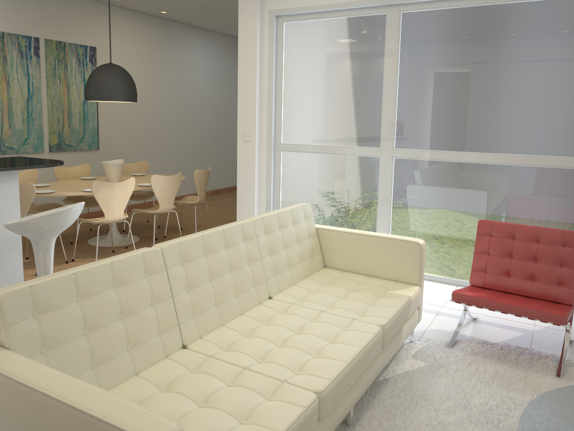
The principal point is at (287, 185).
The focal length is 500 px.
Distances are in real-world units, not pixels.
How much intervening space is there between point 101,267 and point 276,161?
3.65 meters

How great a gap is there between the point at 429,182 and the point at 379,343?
2.49 m

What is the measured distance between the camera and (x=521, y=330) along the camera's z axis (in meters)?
3.75

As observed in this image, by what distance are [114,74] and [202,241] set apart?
382 cm

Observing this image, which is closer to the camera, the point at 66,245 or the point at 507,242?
the point at 507,242

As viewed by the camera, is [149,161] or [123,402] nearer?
[123,402]

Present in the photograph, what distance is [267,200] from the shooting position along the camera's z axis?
18.6 feet

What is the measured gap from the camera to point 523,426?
188cm

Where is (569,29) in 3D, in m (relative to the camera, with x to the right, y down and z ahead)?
(2.33, -1.29, 4.08)

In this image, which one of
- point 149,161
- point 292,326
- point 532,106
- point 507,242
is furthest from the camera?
point 149,161

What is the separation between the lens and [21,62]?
631cm

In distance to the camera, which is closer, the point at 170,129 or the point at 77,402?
the point at 77,402

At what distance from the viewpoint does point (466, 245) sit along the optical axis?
4676 millimetres

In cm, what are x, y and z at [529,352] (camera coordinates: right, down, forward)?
(165, 113, 338)

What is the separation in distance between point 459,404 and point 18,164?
3041mm

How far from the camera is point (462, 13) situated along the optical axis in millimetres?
4480

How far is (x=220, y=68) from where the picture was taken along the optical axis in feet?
32.4

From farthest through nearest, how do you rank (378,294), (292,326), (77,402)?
(378,294), (292,326), (77,402)

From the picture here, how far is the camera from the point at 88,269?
2.02 metres

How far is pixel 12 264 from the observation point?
321 cm

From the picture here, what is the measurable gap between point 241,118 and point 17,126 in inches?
119

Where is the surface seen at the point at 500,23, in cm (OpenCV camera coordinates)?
(187, -142, 434)

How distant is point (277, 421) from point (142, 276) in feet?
2.90
